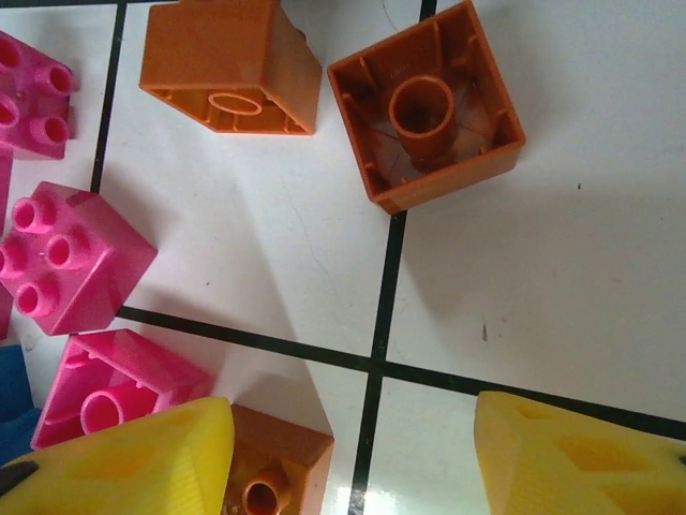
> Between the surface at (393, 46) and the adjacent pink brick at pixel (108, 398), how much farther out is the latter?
Looks like 21 millimetres.
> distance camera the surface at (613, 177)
95 millimetres or so.
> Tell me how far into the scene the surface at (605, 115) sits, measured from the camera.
I'd say 96 millimetres.
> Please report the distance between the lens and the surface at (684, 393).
I'd estimate 89 millimetres.
